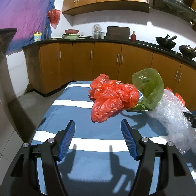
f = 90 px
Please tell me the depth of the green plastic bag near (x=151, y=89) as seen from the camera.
6.5 in
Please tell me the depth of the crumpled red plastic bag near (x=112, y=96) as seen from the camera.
9.4 in
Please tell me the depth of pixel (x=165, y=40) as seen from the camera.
29.9 in
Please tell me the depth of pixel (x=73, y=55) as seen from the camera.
52.0 in
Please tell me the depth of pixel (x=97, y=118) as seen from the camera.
8.6 in
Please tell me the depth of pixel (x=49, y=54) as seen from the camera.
38.1 in
